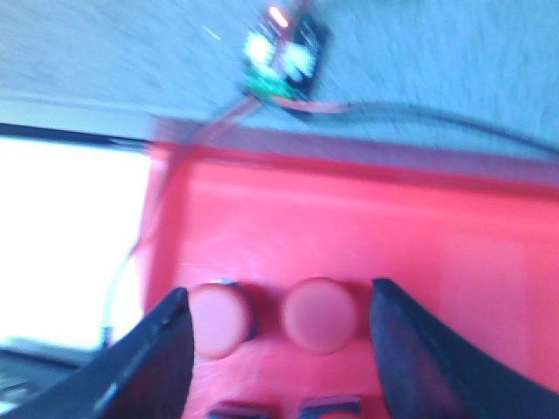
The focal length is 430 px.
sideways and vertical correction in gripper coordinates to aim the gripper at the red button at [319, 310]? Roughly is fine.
right: 2 cm, down: 6 cm

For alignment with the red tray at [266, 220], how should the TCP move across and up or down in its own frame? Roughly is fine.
left: 1 cm, down: 5 cm

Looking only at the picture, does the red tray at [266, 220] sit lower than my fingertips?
no

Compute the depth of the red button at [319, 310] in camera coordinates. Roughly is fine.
approx. 22 cm

